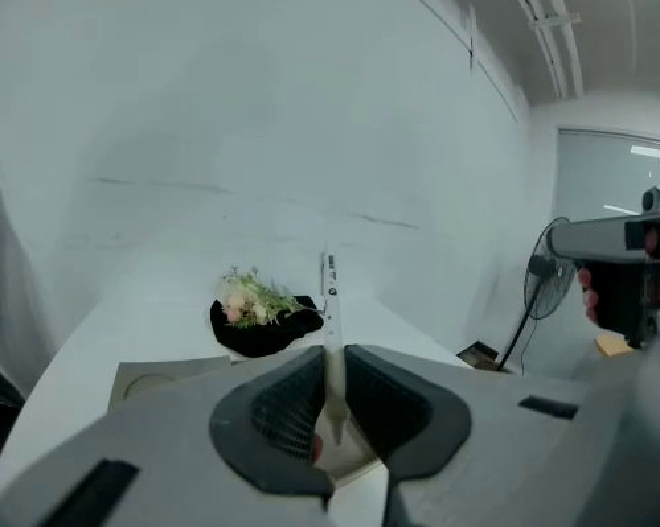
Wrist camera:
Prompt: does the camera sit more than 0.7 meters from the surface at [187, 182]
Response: no

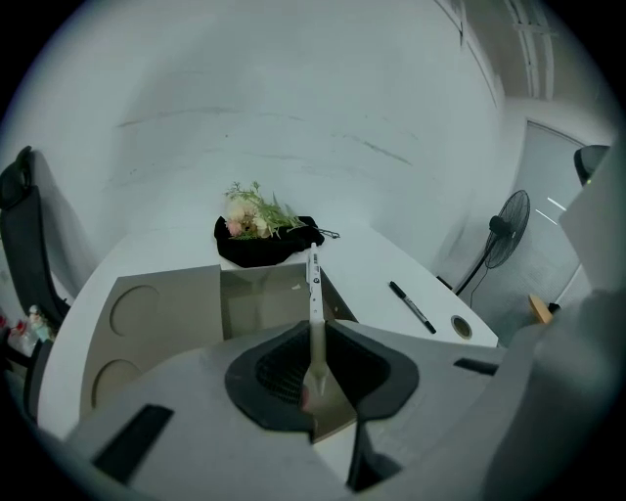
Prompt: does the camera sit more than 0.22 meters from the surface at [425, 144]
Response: yes

